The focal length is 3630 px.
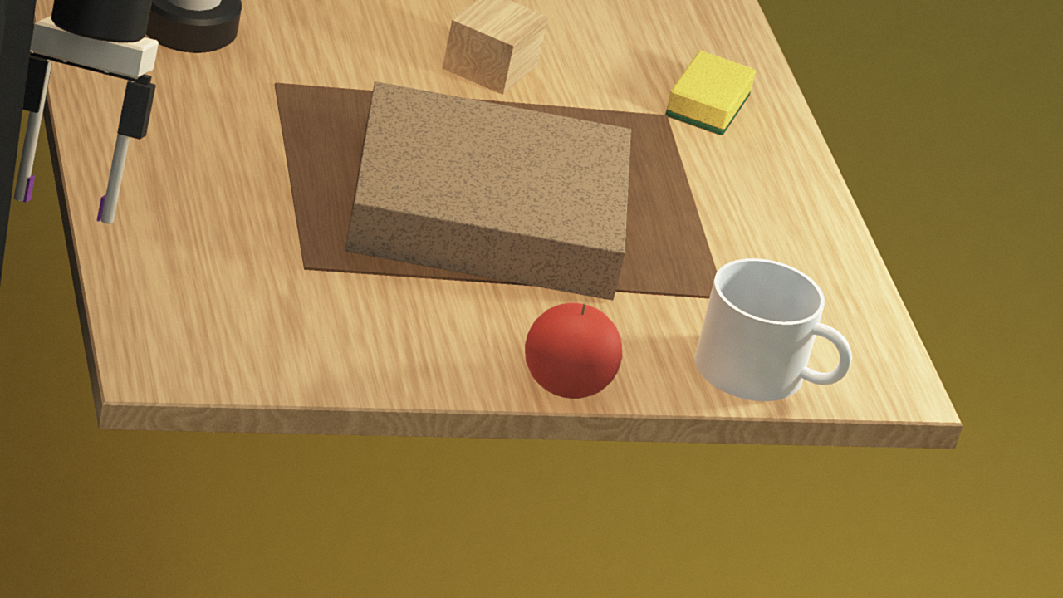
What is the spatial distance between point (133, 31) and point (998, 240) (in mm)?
1898

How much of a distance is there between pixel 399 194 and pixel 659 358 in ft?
0.836

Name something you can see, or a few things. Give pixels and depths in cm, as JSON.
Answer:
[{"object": "block", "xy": [495, 43], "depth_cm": 324.2}, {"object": "sponge", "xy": [710, 92], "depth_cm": 327.9}]

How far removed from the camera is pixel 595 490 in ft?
12.573

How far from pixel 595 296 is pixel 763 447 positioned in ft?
3.184

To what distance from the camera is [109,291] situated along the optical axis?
2901mm

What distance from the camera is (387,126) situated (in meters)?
3.084

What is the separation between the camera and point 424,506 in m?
3.755

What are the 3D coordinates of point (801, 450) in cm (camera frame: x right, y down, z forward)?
(29.5, 16.6, 396.1)

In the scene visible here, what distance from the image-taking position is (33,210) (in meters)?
4.064

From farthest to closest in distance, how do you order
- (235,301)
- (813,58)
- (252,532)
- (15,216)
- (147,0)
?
(813,58) > (15,216) > (252,532) > (235,301) > (147,0)

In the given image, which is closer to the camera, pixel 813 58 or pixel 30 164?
pixel 30 164

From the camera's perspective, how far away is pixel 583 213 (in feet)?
9.938

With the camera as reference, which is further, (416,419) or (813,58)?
(813,58)

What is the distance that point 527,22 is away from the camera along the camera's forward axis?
3.273 metres

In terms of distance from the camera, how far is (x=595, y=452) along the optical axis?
3888 millimetres

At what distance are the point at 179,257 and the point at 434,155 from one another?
24.5cm

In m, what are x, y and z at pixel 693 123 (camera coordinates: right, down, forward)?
(0.146, -0.159, 3.278)
